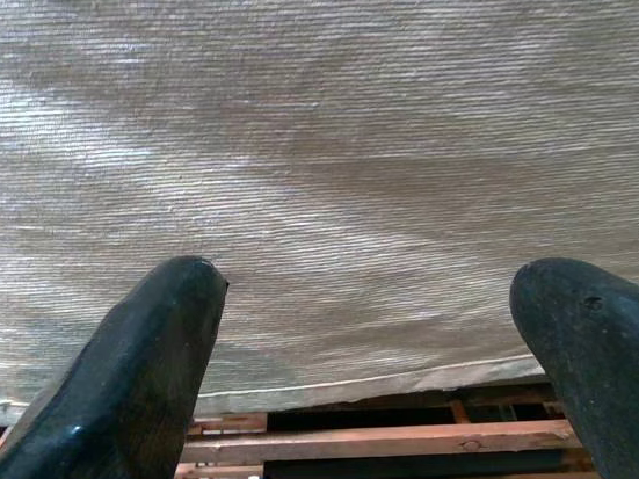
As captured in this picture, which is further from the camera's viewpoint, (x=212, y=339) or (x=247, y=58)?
(x=247, y=58)

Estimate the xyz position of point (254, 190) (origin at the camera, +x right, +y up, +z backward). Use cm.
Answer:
(-2.4, 1.8, -17.3)

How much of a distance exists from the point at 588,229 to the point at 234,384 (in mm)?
188

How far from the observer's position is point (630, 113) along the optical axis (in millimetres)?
161

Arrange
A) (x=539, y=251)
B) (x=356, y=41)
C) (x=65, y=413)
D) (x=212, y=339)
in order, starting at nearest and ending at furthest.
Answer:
(x=65, y=413) → (x=212, y=339) → (x=356, y=41) → (x=539, y=251)

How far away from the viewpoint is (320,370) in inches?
9.98

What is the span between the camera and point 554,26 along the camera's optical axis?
0.14m

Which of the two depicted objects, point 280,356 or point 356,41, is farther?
point 280,356

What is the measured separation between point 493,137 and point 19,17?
0.15m

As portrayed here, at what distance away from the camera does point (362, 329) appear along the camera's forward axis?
0.759 feet

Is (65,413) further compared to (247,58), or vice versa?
(247,58)

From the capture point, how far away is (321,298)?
0.21m

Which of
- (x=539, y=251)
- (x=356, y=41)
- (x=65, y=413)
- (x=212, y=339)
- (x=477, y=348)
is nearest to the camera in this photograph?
(x=65, y=413)

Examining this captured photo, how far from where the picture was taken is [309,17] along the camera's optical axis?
0.444 feet

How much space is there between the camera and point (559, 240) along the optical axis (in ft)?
0.65

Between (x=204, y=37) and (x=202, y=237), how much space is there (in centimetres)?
7.6

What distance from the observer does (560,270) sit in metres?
0.09

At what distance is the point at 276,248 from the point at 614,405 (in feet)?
0.46

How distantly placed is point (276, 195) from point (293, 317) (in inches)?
2.84

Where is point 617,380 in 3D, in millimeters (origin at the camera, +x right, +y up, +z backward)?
(44, -21, -67)

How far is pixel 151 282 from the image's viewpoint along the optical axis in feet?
0.28

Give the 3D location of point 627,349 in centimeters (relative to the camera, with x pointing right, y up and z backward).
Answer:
(4.4, -1.6, -6.5)

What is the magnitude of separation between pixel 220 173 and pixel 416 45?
3.09 inches
